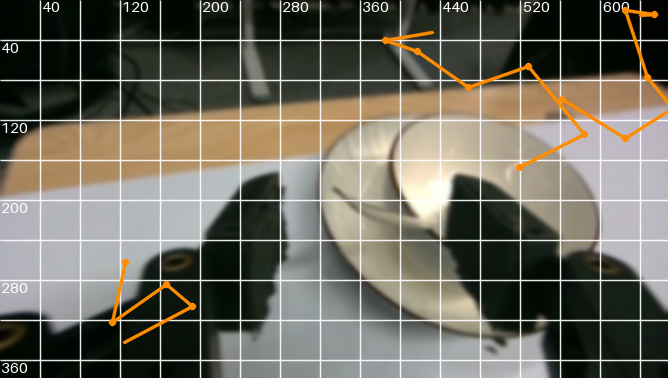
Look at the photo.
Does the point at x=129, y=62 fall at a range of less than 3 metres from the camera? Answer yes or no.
yes
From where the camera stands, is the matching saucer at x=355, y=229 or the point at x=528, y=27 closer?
the matching saucer at x=355, y=229
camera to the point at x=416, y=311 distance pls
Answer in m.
0.188 metres
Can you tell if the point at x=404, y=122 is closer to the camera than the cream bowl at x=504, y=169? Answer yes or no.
no
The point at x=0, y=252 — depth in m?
0.198 metres
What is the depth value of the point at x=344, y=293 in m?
0.209 metres
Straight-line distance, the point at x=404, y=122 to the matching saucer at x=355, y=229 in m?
0.111 metres
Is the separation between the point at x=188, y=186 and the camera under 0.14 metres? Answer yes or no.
no
